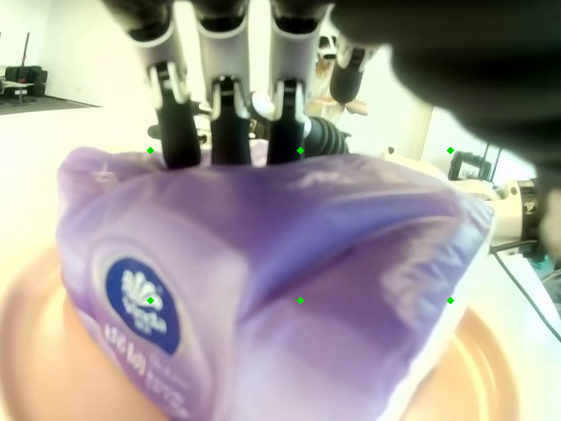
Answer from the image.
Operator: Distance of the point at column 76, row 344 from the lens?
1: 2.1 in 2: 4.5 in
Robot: 2
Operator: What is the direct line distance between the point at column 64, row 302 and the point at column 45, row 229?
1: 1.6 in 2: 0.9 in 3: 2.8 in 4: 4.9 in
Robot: 3
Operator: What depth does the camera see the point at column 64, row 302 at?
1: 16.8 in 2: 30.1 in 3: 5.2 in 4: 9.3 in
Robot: 3
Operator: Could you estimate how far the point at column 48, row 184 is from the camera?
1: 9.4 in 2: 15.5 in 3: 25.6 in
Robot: 1
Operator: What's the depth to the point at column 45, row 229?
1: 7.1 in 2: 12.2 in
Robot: 1
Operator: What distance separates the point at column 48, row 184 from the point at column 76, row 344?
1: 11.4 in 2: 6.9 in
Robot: 2
